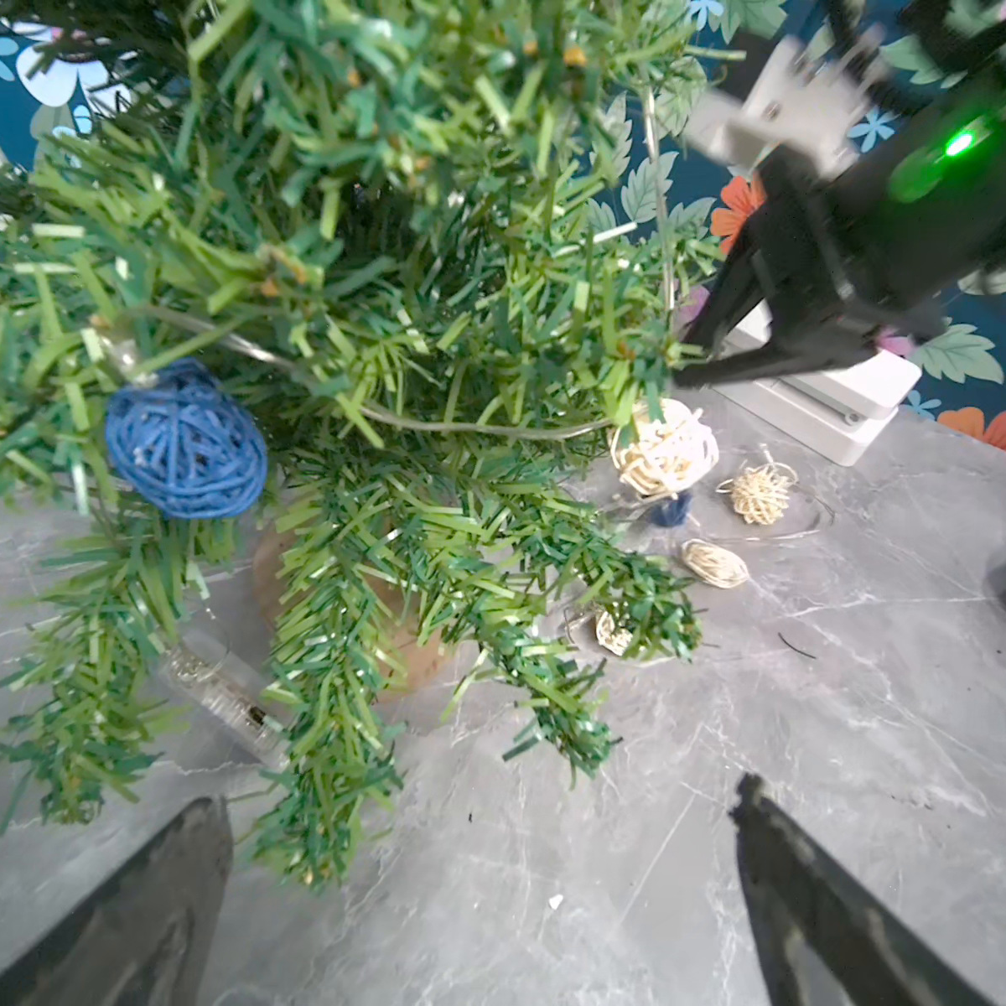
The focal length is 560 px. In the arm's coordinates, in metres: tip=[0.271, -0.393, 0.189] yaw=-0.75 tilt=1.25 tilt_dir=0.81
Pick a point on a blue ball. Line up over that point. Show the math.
Blue ball: at (185, 442)
Going straight down, the gripper lands at: (469, 979)
Error right in the picture ≈ -0.059 m
Error up in the picture ≈ 0.052 m
Picture right, in the arm's axes = (cos(yaw), sin(yaw)) = (cos(-0.75), sin(-0.75)) = (0.732, -0.682)
Picture up, in the arm's axes = (-sin(yaw), cos(yaw)) = (0.682, 0.732)
Move = error right · picture right + error up · picture up = -0.059 · (0.732, -0.682) + 0.052 · (0.682, 0.732) = (-0.008, 0.078) m
Target = tip + move = (0.271, -0.393) + (-0.008, 0.078) = (0.263, -0.315) m
Distance to move = √((-0.008)² + 0.078²) = 0.078 m
Lined up before the move (within 0.02 m)? 0.078 ≥ 0.02, so no
